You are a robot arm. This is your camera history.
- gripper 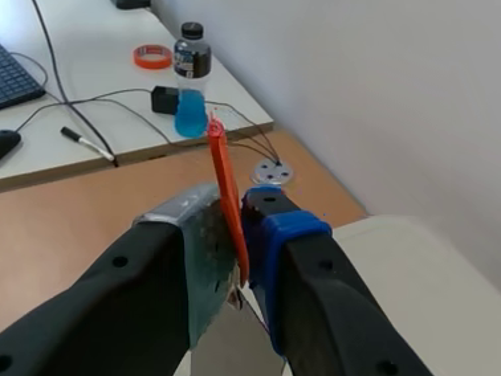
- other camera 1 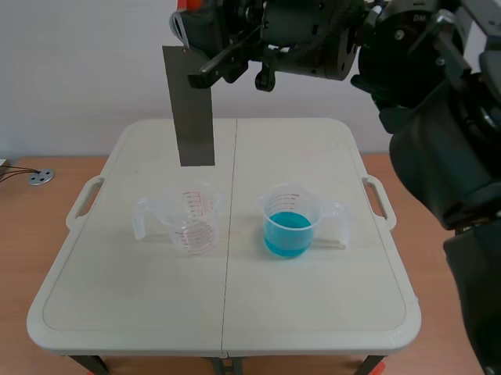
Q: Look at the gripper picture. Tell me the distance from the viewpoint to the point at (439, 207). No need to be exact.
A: 77 cm
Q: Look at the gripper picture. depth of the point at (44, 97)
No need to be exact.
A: 111 cm
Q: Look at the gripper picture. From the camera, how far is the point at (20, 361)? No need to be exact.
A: 7 cm
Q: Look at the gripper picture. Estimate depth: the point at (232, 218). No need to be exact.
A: 12 cm
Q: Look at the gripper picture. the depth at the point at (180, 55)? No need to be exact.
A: 94 cm
